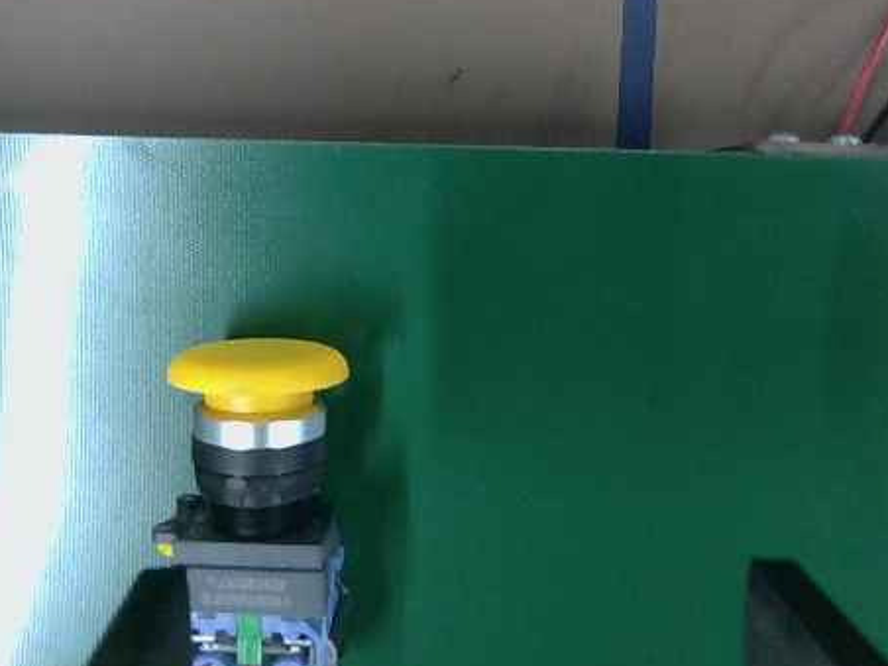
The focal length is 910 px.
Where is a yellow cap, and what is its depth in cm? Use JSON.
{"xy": [254, 378], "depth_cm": 19.4}
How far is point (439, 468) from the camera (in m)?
0.219
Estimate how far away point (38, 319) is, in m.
0.223
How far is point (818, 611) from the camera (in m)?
0.125
